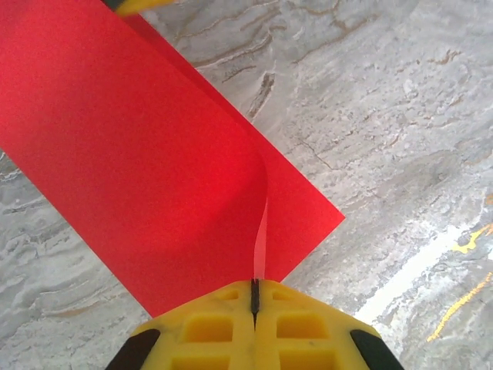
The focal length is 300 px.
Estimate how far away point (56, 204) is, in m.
0.146
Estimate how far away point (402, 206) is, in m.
0.138
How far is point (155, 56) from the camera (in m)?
0.151
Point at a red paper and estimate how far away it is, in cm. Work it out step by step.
Pixel: (158, 173)
Edges: (66, 217), (203, 79)
Apparent span = √((203 − 66)² + (217 − 79)²) = 194 px
Real span ≈ 9.5 cm
Distance = focal length × real span / apparent span = 300 × 9.5 / 194 = 14.7 cm
